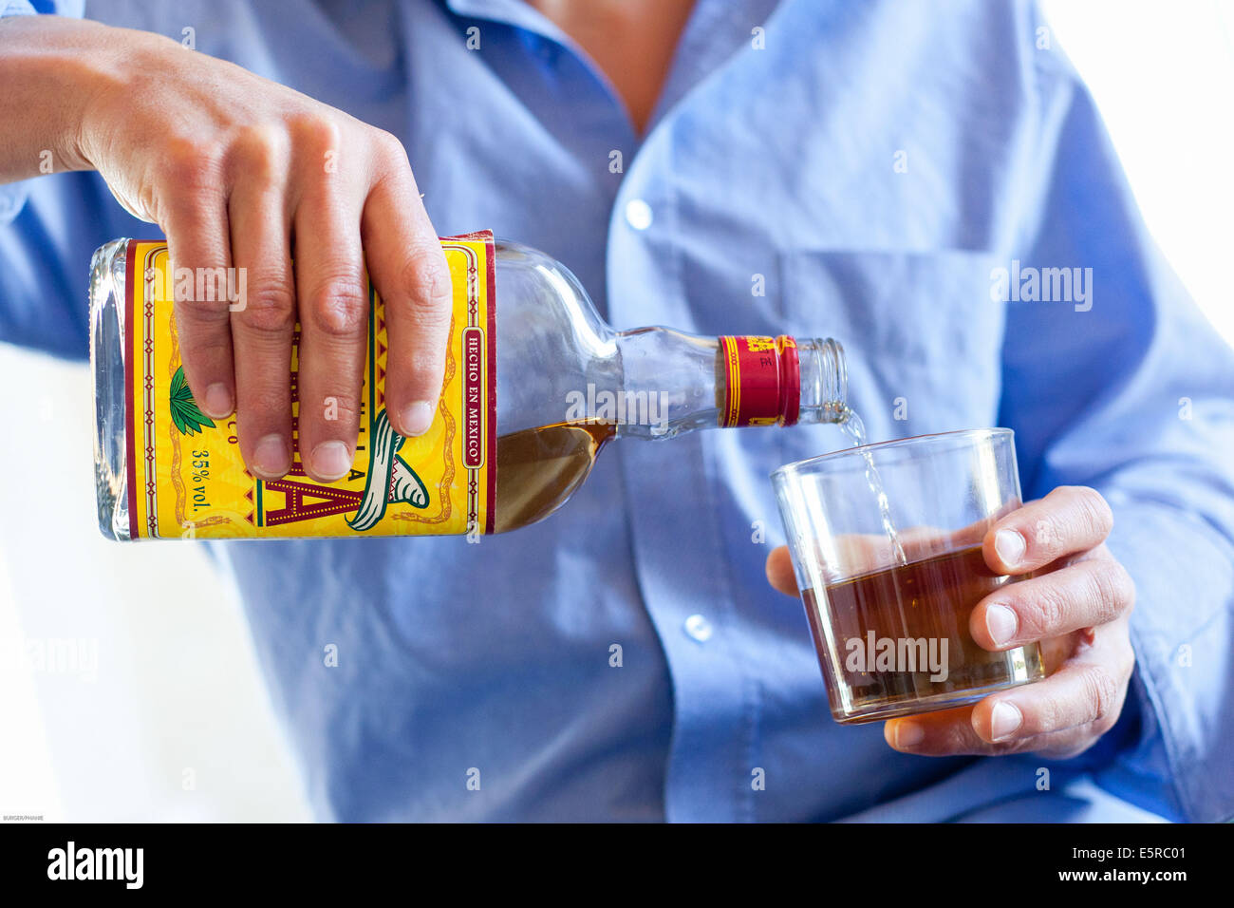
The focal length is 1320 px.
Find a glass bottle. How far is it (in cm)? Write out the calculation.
Location: (479, 424)
Edges: (97, 430), (843, 374)
Size in pixels = sqrt((843 - 97)^2 + (430 - 374)^2) = 748 px
Physical size ≈ 25.0 cm
Distance from the camera = focal length * physical size / size in pixels = 1320 * 25.0 / 748 = 44.1 cm
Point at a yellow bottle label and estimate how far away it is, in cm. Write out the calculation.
Location: (303, 505)
Edges: (128, 431), (495, 424)
Size in pixels = sqrt((495 - 128)^2 + (431 - 424)^2) = 367 px
Physical size ≈ 12.0 cm
Distance from the camera = focal length * physical size / size in pixels = 1320 * 12.0 / 367 = 43.2 cm
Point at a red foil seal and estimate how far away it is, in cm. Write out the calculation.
Location: (760, 381)
Edges: (757, 336), (763, 425)
Size in pixels = sqrt((763 - 757)^2 + (425 - 336)^2) = 89 px
Physical size ≈ 3.1 cm
Distance from the camera = focal length * physical size / size in pixels = 1320 * 3.1 / 89 = 46.0 cm
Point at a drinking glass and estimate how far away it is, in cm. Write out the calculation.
Location: (902, 570)
Edges: (897, 441), (907, 713)
Size in pixels = sqrt((907 - 897)^2 + (713 - 441)^2) = 272 px
Physical size ≈ 9.4 cm
Distance from the camera = focal length * physical size / size in pixels = 1320 * 9.4 / 272 = 45.6 cm
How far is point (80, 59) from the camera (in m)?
0.458
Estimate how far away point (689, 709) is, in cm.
59.9
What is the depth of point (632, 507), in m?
0.613
